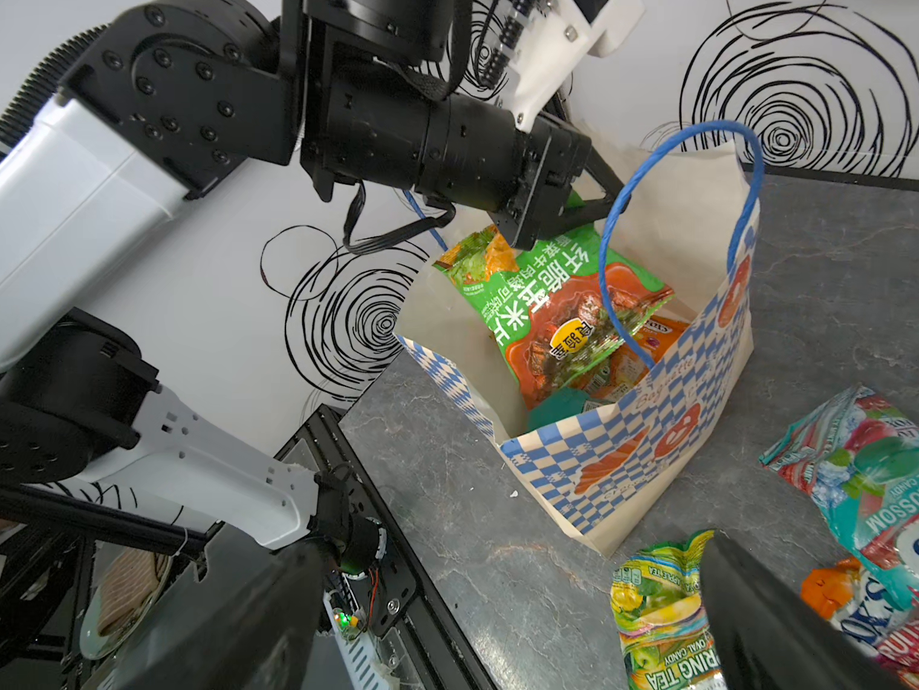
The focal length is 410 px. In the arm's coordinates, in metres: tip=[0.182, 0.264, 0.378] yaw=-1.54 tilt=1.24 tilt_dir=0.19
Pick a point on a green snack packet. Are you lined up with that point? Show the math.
Green snack packet: pixel (557, 307)
Going straight down, the gripper lands at: (688, 670)
Error right in the image: about -0.006 m
Error up in the image: about 0.164 m
Image right, in the arm's axes = (cos(yaw), sin(yaw)) = (cos(-1.54), sin(-1.54)) = (0.031, -1.000)
Image up, in the arm's axes = (-sin(yaw), cos(yaw)) = (1.000, 0.031)
Move = error right * image right + error up * image up = -0.006 * (0.031, -1.000) + 0.164 * (1.000, 0.031) = (0.164, 0.011) m
Goal = tip + move = (0.182, 0.264) + (0.164, 0.011) = (0.346, 0.275) m
Distance to move = sqrt(0.164^2 + 0.011^2) = 0.164 m
Lined up (within 0.02 m)? 0.164 >= 0.02, so no
